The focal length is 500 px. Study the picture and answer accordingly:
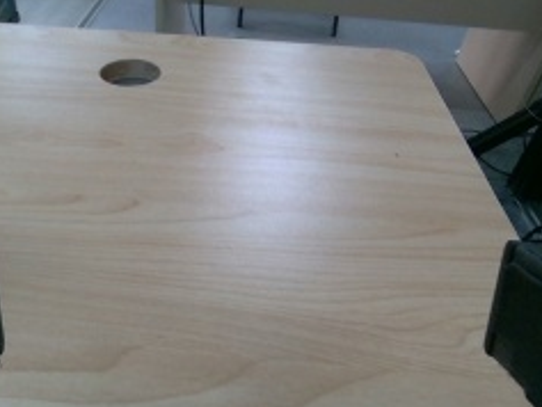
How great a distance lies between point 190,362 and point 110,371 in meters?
0.033

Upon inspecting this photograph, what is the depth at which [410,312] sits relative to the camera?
24.3cm

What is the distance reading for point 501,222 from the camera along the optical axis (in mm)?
304

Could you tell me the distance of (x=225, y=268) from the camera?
24.7cm

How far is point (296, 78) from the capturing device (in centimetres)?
41.9

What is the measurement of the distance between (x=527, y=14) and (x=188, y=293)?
1625mm

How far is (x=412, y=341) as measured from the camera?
22.9 centimetres

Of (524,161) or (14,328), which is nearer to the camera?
(14,328)

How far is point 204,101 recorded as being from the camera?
37.4 centimetres

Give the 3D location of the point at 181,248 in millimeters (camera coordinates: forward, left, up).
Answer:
(254, 47, -23)

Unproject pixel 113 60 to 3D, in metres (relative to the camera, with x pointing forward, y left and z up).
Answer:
(0.412, 0.134, 0.121)

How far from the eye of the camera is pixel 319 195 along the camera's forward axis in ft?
0.994

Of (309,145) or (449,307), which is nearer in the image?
(449,307)

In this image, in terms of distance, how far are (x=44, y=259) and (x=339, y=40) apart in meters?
2.123

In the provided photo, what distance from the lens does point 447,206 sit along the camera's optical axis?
31.0 centimetres

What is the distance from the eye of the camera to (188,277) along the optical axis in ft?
0.786

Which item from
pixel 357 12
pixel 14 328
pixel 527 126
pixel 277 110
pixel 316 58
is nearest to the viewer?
pixel 14 328

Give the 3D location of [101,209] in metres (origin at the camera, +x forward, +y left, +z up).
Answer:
(0.269, 0.095, -0.003)

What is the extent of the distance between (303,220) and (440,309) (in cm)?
8.3

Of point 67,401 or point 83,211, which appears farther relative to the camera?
point 83,211

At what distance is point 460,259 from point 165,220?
0.158 metres

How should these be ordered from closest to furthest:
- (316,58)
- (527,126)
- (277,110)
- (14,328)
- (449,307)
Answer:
(14,328) < (449,307) < (277,110) < (316,58) < (527,126)

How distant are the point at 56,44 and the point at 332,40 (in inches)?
74.72
